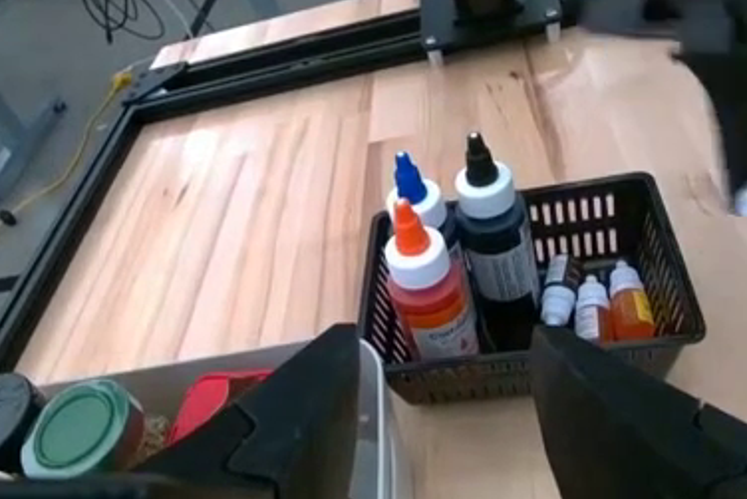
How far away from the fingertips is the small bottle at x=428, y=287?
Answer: Roughly 17.6 centimetres.
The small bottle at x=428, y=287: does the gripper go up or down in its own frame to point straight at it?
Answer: Down.
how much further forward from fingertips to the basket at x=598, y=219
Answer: Roughly 24.2 centimetres.
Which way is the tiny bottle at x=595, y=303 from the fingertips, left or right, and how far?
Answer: Right 9.5 centimetres.
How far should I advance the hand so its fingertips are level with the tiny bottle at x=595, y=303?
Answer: Roughly 20.8 centimetres.
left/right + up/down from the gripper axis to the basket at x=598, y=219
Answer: Right 10.4 centimetres, down 5.2 centimetres.
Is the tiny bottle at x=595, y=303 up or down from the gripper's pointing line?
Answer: Down.
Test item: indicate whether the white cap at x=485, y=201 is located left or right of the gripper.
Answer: Right.
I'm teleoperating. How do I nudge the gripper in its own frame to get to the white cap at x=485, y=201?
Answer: Right 3.3 centimetres, down 2.8 centimetres, forward 19.3 centimetres.
